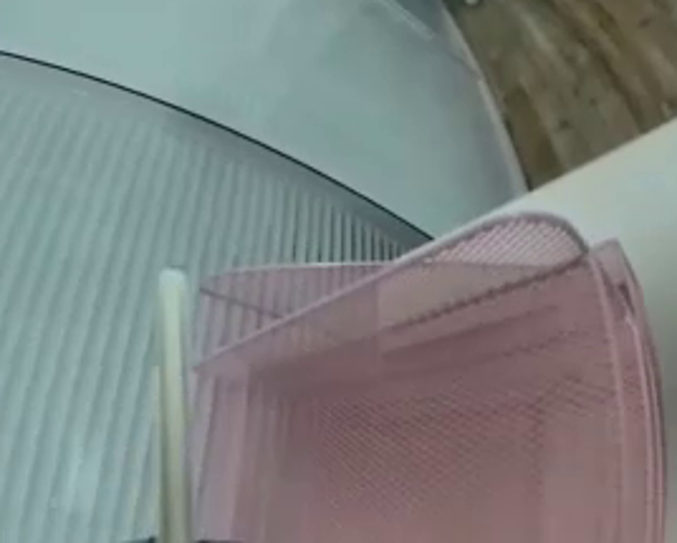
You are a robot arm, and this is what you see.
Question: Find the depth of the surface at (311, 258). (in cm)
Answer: 55.3 cm

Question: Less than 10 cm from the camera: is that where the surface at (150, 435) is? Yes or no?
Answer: No

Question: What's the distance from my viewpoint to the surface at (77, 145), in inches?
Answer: 15.0 in

